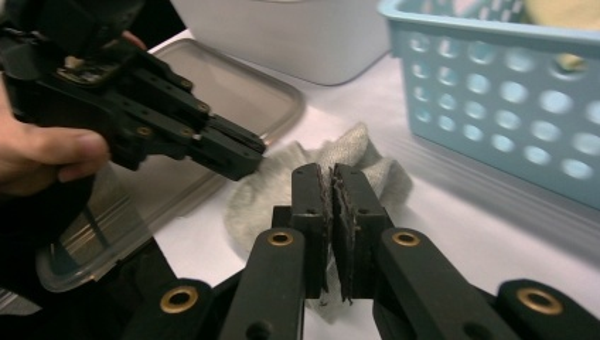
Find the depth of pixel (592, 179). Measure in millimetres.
127 mm
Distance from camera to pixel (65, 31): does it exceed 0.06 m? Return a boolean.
true
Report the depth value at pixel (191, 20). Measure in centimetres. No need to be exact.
38 cm
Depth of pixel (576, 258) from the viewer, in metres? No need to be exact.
0.13 m
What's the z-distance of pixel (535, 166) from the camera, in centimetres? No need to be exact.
14 cm
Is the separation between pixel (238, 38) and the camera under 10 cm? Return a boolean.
false
